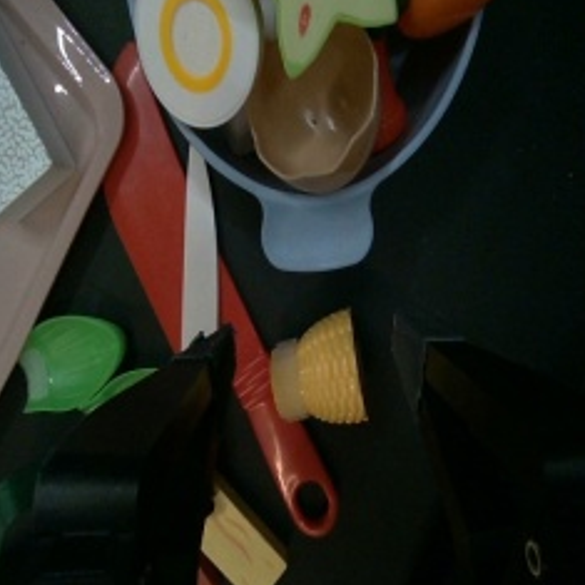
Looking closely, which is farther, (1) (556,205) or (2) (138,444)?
(1) (556,205)

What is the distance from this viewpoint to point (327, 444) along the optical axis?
213 mm

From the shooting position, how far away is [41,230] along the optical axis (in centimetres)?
19.9

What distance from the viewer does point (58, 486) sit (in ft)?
0.232

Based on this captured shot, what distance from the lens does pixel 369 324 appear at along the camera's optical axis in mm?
206

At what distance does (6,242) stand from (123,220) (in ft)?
0.212

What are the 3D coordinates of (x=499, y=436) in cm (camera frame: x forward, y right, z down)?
(8.3, 4.4, 2.3)

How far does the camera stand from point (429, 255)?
202 mm

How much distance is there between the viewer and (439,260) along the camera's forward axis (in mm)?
202

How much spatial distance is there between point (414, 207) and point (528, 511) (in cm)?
14.2

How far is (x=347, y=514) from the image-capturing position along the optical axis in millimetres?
218

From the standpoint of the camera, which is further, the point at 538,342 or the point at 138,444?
the point at 538,342

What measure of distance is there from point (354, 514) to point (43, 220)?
0.203 m

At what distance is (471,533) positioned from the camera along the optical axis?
100 mm

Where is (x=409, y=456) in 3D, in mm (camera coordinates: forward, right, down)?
(214, 64, 68)

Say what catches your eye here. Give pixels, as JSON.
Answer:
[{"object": "blue bowl", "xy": [352, 210]}]

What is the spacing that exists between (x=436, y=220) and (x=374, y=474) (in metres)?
0.108
